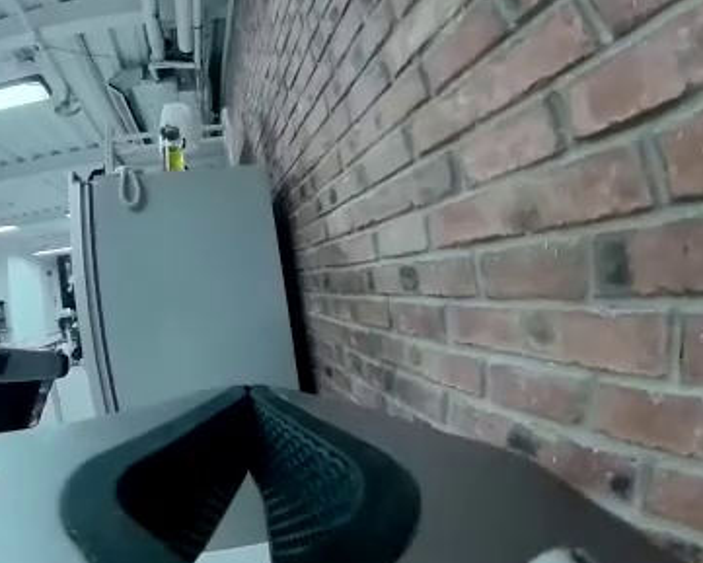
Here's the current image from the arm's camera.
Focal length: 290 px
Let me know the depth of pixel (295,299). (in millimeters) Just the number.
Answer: 956
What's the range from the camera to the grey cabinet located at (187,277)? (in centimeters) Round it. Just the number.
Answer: 66
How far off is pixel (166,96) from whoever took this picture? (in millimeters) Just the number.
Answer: 1563
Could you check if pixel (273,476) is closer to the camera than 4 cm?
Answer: Nope
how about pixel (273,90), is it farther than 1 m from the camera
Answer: Nope
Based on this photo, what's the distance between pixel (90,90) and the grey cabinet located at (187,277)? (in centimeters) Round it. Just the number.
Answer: 235
